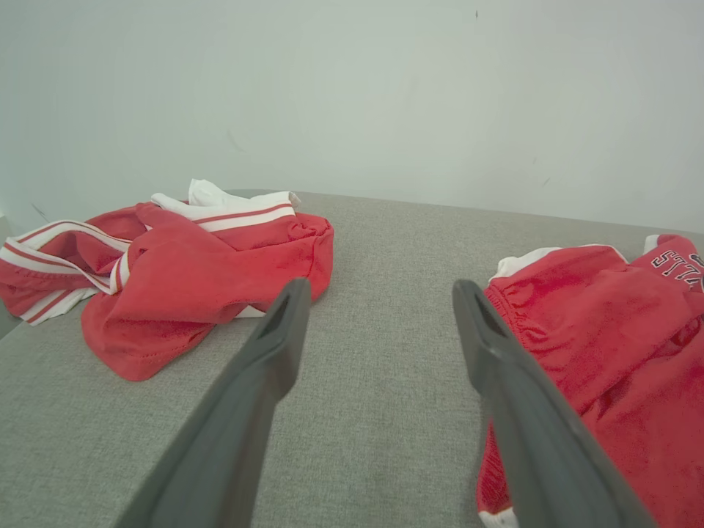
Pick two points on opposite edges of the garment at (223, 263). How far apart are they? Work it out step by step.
Physical size ≈ 25.7 cm
Edge pixels: (27, 322), (332, 231)
Size in pixels = √((332 − 27)² + (322 − 231)²) = 318 px
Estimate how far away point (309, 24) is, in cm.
54.0
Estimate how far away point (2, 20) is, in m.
0.55
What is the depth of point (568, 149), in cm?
60.8
